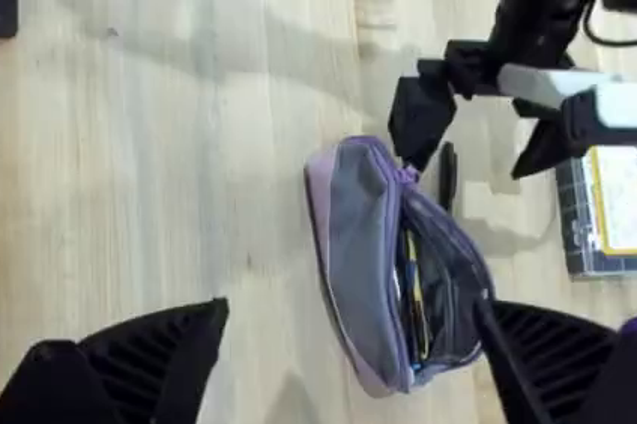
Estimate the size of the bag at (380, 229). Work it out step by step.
True size: about 21.2 cm
Endpoints: (341, 143), (444, 370)
Apparent size = sqrt((444 - 341)^2 + (370 - 143)^2) = 249 px
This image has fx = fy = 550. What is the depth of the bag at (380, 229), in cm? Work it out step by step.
Depth = focal length * true size / apparent size = 550 * 21.2 / 249 = 46.8 cm
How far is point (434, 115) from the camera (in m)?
0.436
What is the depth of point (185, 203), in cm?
45.2
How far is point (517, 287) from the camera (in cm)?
56.7
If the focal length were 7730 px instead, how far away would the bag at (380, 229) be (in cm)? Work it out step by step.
Depth = focal length * true size / apparent size = 7730 * 21.2 / 249 = 658.1 cm
